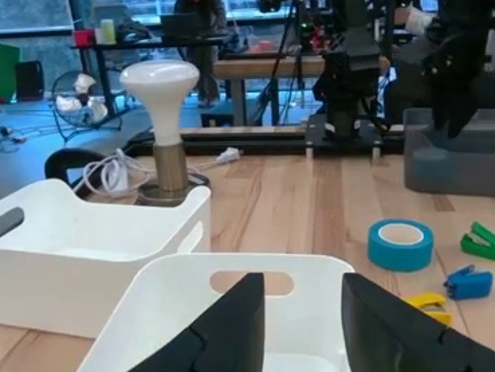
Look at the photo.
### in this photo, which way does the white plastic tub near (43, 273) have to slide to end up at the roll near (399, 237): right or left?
right

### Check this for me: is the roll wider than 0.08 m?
no

